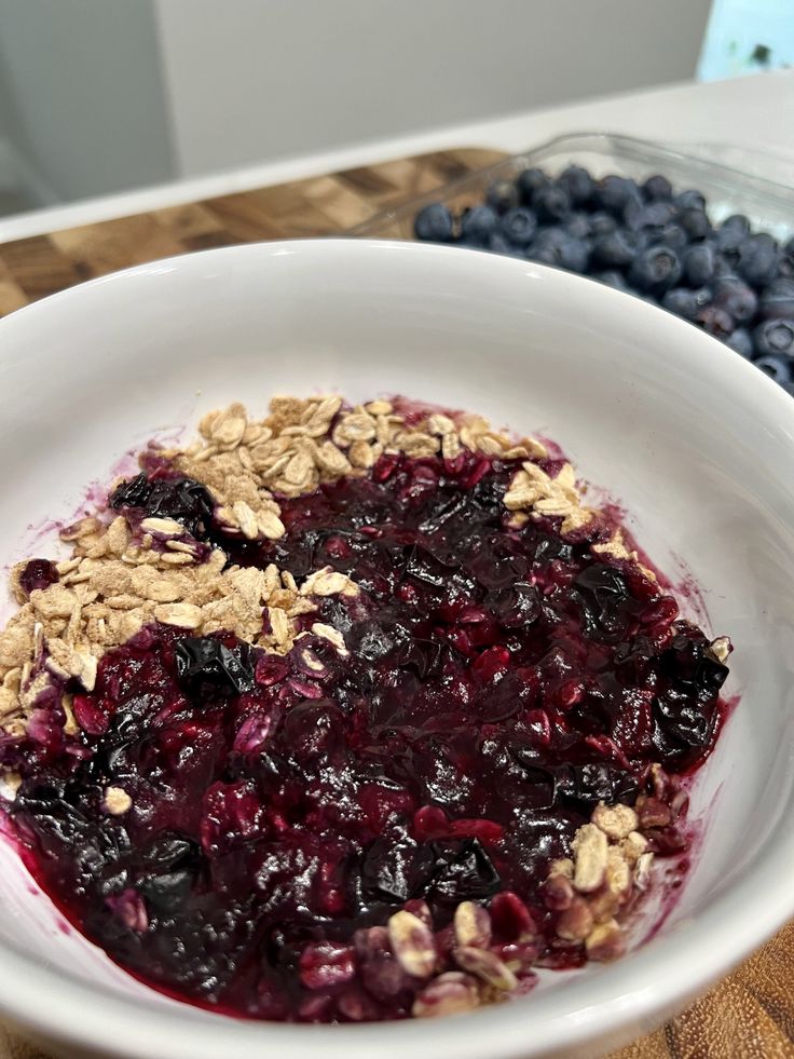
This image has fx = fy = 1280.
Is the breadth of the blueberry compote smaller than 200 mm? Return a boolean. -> True
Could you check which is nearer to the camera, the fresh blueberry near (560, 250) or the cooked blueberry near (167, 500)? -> The cooked blueberry.
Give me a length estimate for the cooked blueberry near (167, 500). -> Around 18 mm.
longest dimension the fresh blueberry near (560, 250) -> Around 14 mm.
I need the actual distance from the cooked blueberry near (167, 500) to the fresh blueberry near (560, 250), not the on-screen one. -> Around 128 mm.
